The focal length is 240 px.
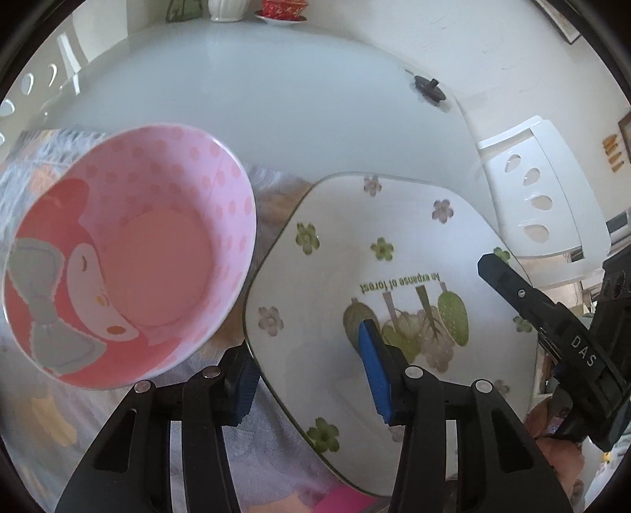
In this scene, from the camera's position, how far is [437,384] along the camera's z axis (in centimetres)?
6.5

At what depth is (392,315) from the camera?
0.132 metres

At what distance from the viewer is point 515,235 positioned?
309 millimetres

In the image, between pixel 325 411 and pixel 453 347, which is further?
pixel 453 347

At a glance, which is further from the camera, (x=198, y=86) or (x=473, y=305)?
(x=198, y=86)

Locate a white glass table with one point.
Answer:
[236,98]

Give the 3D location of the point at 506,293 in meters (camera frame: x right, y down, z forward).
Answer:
(0.135, 0.020, 0.130)

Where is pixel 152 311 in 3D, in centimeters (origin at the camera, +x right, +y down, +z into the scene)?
(-9.8, 2.9, 12.3)

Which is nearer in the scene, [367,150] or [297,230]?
[297,230]

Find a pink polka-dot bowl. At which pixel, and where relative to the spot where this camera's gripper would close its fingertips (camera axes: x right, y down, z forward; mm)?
(126, 252), offset (-124, -42, -4)

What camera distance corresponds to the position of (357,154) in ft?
0.727

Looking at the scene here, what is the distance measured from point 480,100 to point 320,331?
71.7 centimetres

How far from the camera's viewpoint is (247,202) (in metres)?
0.104

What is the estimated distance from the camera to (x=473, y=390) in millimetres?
60

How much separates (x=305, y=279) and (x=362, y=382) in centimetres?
6.3

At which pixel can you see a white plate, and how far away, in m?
[378, 252], 0.150 m

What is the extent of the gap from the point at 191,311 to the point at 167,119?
0.617 feet

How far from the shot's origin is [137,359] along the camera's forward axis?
3.14 inches

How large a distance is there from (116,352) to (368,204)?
16.9cm

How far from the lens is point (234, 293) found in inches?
3.49
